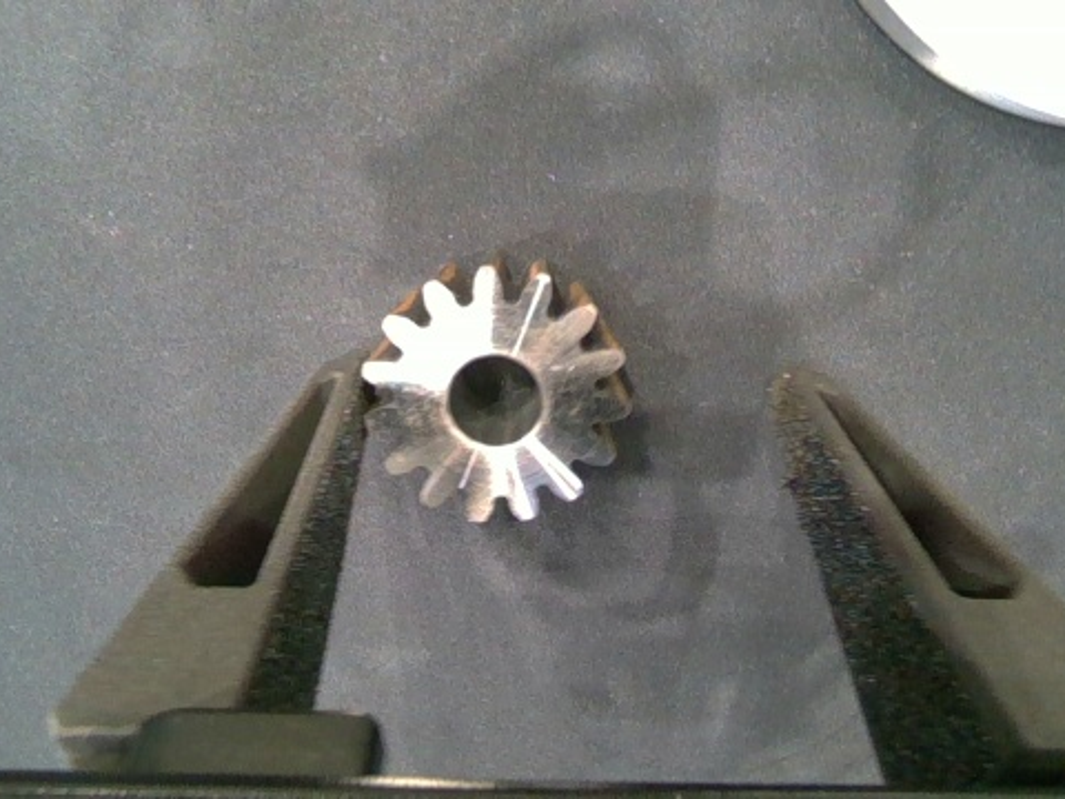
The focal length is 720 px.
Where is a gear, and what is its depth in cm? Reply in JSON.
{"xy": [495, 436], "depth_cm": 11.8}
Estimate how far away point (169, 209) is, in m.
0.129
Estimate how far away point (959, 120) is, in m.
0.125
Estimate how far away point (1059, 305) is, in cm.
13.5
